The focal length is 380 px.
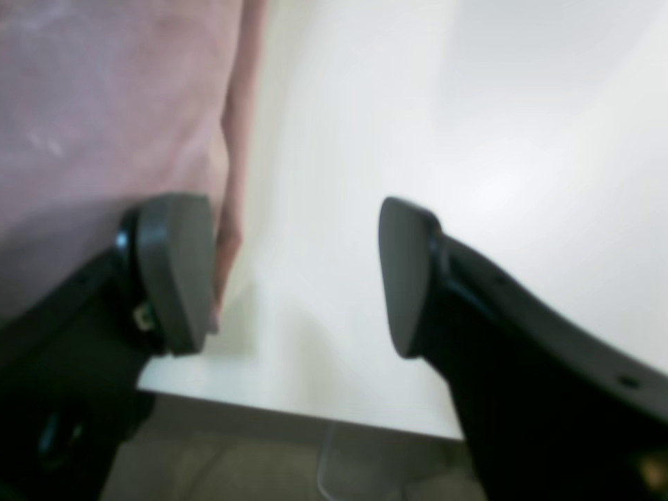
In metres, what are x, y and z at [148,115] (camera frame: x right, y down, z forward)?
(-0.061, -0.044, 0.119)

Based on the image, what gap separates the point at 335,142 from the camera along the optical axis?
17.9 cm

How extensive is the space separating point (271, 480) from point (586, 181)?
108.1cm

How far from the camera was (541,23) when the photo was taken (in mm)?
190

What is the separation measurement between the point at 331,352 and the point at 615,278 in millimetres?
164

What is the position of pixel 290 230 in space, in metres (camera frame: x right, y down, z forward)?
(-0.021, -0.009, 0.180)

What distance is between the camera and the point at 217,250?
16.8 cm

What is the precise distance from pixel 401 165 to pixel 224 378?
13.5 cm

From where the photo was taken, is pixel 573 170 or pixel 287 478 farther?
pixel 287 478

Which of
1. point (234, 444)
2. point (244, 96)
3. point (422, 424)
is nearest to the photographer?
point (244, 96)

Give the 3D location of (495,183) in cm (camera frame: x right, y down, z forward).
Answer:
(8.0, -3.4, 20.1)

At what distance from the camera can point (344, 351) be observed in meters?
0.20

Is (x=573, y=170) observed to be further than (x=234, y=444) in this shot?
No

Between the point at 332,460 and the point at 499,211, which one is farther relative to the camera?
the point at 332,460

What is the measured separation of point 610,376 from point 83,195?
14.1 centimetres

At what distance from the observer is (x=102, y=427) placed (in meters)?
0.07

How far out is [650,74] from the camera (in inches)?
8.18

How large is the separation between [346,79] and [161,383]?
16.7 centimetres

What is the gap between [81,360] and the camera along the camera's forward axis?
66 millimetres

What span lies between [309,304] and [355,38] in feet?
0.41

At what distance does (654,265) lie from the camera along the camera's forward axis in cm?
23.2

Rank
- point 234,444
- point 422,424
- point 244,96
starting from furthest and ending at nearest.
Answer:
point 234,444, point 422,424, point 244,96

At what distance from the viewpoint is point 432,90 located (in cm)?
18.5
